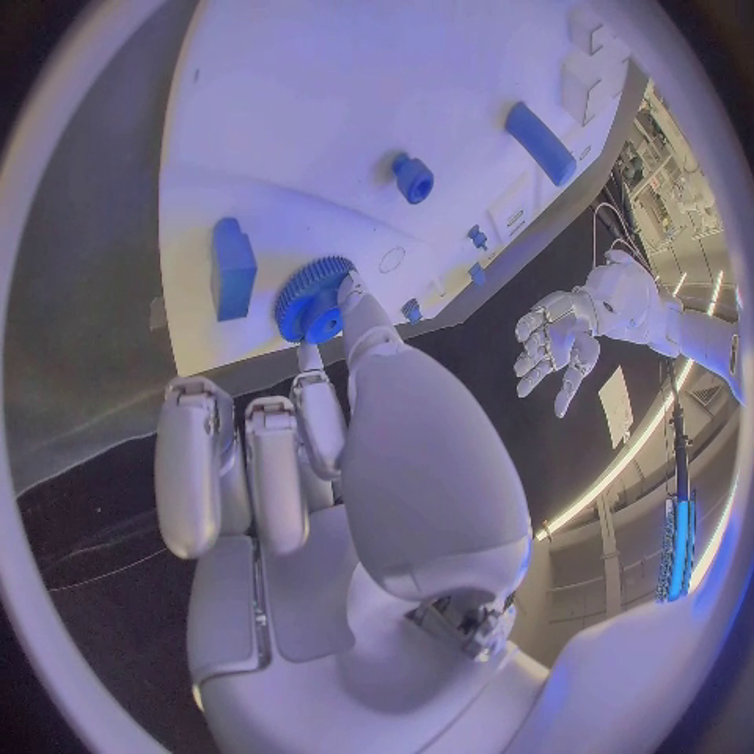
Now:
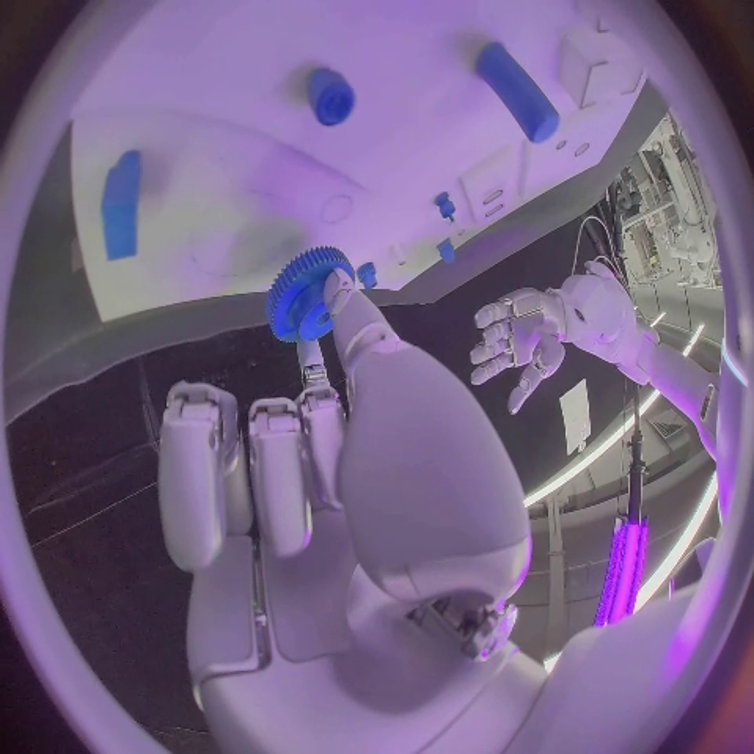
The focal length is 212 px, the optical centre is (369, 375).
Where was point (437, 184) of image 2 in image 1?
[470, 220]
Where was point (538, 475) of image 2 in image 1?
[587, 476]
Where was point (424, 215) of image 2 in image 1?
[460, 249]
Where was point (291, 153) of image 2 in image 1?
[363, 219]
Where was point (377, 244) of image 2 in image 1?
[420, 281]
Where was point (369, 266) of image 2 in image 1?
[413, 302]
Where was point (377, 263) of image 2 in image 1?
[419, 297]
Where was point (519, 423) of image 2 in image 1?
[566, 426]
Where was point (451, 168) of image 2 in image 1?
[481, 204]
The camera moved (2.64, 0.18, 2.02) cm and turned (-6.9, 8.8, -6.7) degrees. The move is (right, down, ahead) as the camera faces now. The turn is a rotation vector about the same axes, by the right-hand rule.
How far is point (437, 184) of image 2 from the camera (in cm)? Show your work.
In image 1: (470, 220)
Lens distortion: too large to triangulate
Estimated depth: about 14.5 cm
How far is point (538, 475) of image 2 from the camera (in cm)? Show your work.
In image 1: (587, 476)
Lens distortion: too large to triangulate
Estimated depth: about 96.6 cm
